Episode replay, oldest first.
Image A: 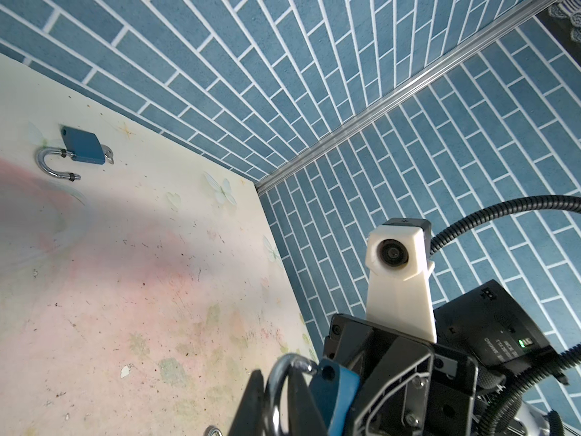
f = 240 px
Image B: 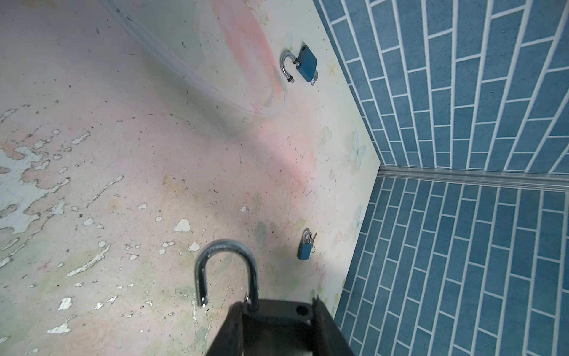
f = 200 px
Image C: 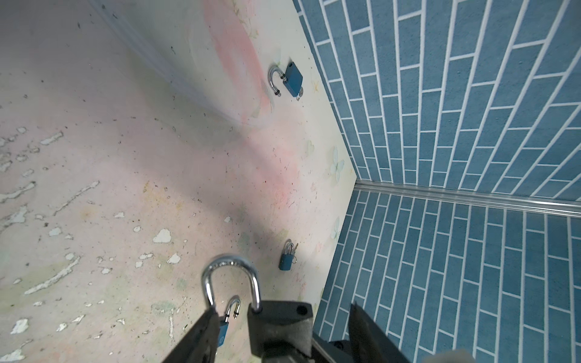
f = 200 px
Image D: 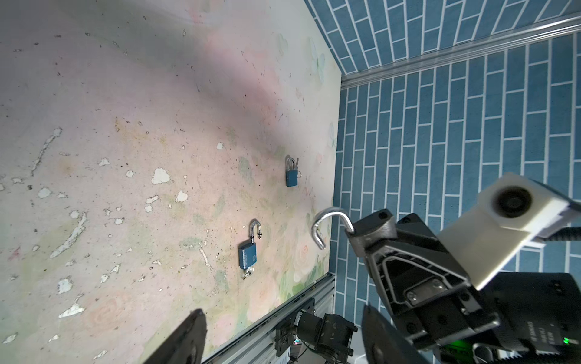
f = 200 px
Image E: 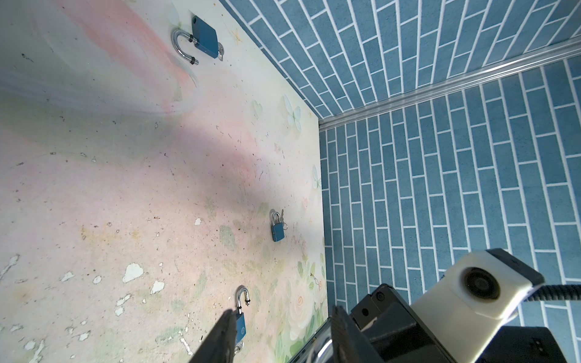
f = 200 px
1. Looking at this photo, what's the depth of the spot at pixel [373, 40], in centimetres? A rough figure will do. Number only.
53
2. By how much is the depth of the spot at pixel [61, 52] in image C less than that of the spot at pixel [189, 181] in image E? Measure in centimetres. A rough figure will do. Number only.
13
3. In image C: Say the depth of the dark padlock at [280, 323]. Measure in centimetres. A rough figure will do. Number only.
9
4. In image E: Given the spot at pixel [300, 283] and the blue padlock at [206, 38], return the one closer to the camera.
blue padlock at [206, 38]
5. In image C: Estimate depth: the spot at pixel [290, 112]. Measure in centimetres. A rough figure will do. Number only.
44
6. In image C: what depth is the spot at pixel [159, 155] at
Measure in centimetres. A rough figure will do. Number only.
24
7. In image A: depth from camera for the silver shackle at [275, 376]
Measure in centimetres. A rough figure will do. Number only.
8
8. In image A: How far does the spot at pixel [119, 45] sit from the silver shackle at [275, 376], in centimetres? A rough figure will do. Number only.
47
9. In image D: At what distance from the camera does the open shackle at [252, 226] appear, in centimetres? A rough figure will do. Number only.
38
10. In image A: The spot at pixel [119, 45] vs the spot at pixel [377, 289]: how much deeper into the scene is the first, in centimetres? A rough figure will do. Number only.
19
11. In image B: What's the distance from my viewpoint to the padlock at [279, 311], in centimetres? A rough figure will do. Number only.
9
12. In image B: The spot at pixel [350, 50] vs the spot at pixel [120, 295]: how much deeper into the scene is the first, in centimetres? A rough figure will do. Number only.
22
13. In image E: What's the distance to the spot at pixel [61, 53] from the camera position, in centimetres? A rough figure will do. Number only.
21
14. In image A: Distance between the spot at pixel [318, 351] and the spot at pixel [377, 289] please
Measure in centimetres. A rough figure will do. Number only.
70
